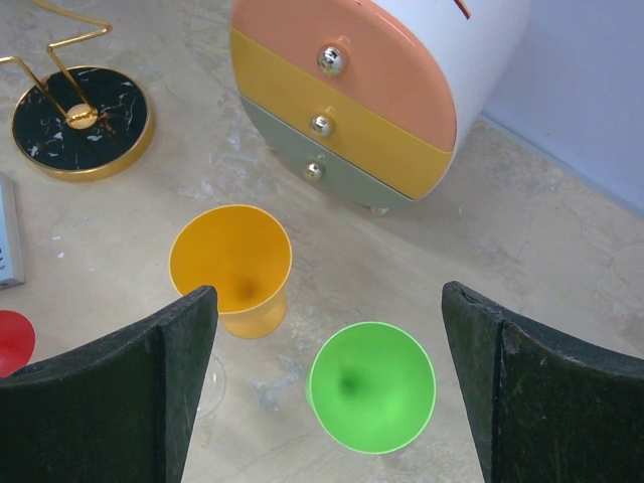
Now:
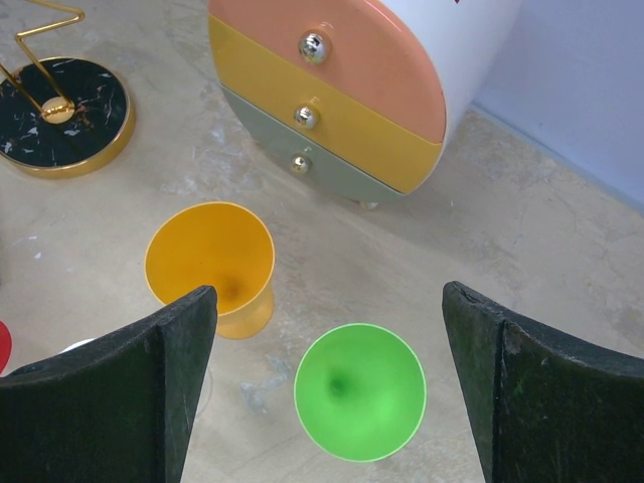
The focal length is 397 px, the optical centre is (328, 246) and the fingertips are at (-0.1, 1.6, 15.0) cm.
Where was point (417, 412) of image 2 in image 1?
[426, 409]
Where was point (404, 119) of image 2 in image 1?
[415, 128]
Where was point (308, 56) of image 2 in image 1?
[326, 68]
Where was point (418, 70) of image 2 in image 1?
[430, 83]
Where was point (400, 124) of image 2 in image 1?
[412, 133]
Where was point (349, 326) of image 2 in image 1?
[362, 324]
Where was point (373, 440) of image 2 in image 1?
[384, 434]
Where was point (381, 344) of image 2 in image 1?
[393, 343]
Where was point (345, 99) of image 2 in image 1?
[360, 108]
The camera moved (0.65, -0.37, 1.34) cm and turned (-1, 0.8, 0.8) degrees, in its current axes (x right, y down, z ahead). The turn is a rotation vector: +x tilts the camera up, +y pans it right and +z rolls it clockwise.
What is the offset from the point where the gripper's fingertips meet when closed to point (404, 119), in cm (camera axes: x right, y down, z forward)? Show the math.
Same point in image 1: (415, 128)
Lens distortion: small
Without the rotation = (415, 128) rotated by (1, -0.8, -0.8) degrees = (408, 120)
Parallax in x = 408 − 404 = 4 px, too small to triangulate
Depth by eye ≈ 29.5 cm
Right of the camera = (x − centre x) × depth ÷ focal length = (404 − 328) × 29.5 ÷ 397 = 5.6 cm
Down from the camera = (y − centre y) × depth ÷ focal length = (119 − 246) × 29.5 ÷ 397 = -9.4 cm
Offset = (right, down, depth) − fingertips = (5.6, -9.4, 29.5) − (-0.1, 1.6, 15.0) = (5.7, -11.0, 14.5) cm
Between the fingers? no
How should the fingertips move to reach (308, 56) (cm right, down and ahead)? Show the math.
Same point in image 1: (326, 68)
Lens distortion: small
Without the rotation = (326, 68) rotated by (1, -0.8, -0.8) degrees = (318, 60)
Parallax in x = 318 − 308 = 10 px
Pixels from centre = 318 − 328 = -10 px
Depth = (focal length × move right − pixels from centre × move ahead) ÷ parallax = (397 × 0.65 − (-10) × 1.34) ÷ 10 = (258.05 − (-13.4)) ÷ 10 = 271.45 ÷ 10 = 27.1 cm
Right of the camera = (x − centre x) × depth ÷ focal length = (308 − 328) × 27.1 ÷ 397 = -1.4 cm
Down from the camera = (y − centre y) × depth ÷ focal length = (56 − 246) × 27.1 ÷ 397 = -13.0 cm
Offset = (right, down, depth) − fingertips = (-1.4, -13.0, 27.1) − (-0.1, 1.6, 15.0) = (-1.3, -14.6, 12.1) cm
Between the fingers? no
